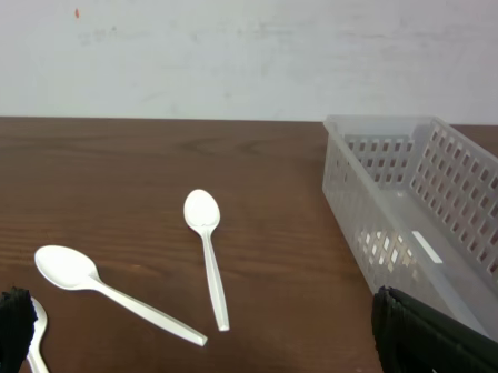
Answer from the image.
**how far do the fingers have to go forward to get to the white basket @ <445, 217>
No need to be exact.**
25 cm

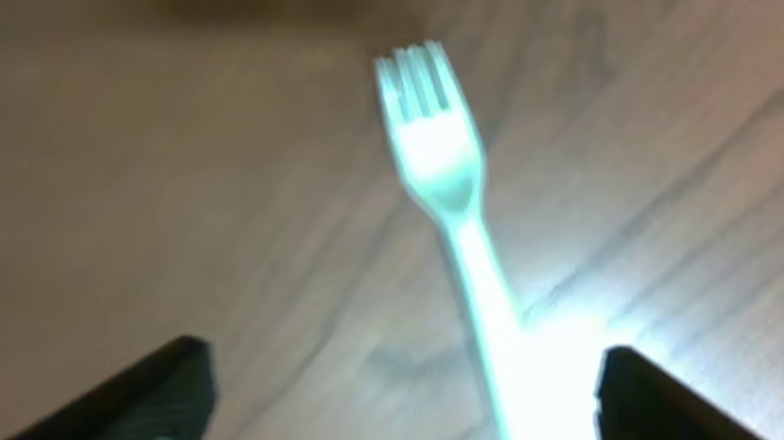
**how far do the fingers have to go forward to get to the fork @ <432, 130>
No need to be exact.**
10 cm

